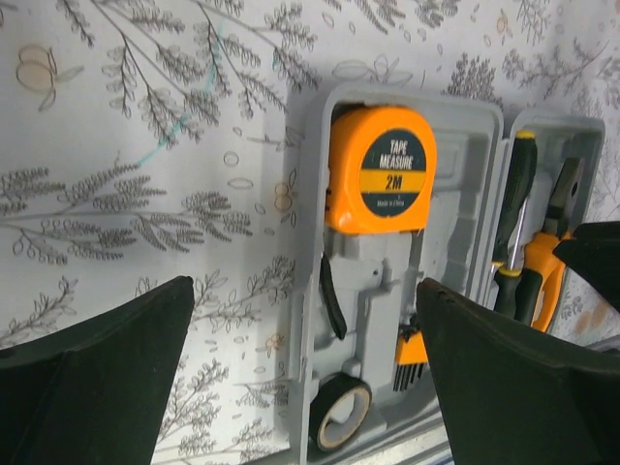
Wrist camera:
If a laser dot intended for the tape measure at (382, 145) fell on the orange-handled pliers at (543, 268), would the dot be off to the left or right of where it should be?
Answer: right
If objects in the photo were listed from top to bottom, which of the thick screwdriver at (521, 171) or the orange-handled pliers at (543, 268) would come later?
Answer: the orange-handled pliers
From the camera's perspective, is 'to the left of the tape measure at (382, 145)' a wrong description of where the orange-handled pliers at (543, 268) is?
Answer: yes
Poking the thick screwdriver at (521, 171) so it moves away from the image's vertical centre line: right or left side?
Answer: left
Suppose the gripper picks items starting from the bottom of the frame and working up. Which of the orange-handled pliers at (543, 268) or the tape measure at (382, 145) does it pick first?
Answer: the orange-handled pliers
